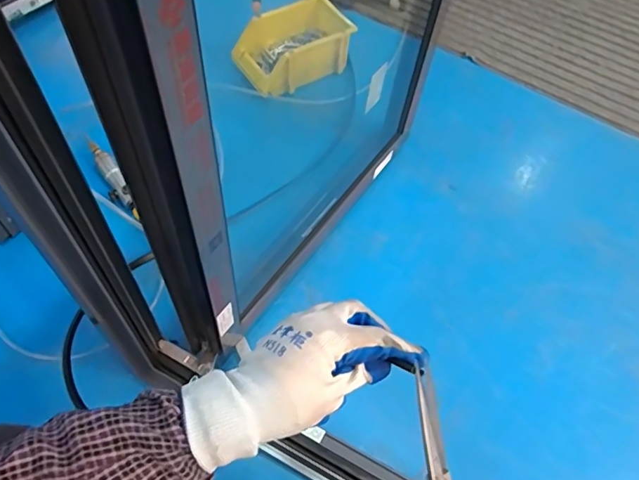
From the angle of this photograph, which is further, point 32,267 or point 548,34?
point 548,34

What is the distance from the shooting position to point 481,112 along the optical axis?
4.004 feet

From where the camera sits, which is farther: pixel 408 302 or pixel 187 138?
pixel 408 302

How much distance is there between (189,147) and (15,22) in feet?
3.747

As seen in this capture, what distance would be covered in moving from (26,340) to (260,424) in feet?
2.579

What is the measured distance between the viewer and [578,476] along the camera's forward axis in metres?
0.791

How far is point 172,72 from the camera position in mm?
358

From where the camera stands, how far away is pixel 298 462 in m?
0.750

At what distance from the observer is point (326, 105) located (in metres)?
1.179

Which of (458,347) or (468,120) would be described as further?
(468,120)

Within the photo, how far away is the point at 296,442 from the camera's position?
0.760 m

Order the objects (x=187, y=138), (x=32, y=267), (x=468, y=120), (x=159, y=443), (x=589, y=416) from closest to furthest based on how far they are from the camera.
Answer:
1. (x=159, y=443)
2. (x=187, y=138)
3. (x=589, y=416)
4. (x=32, y=267)
5. (x=468, y=120)

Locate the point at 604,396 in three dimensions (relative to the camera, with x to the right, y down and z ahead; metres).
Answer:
(0.491, 0.270, 0.882)

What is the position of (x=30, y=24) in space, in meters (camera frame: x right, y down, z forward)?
(-0.739, -0.551, 1.259)

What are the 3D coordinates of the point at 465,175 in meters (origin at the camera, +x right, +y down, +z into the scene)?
(0.314, -0.139, 1.107)

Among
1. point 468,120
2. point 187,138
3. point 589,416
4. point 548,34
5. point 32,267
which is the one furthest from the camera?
point 548,34

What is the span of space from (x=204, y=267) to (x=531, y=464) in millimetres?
611

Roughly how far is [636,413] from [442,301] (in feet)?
1.197

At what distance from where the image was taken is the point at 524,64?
1324 millimetres

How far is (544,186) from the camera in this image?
1.108 m

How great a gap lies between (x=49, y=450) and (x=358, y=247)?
728 mm

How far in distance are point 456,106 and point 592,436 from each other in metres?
0.750

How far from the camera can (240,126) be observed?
111.9cm
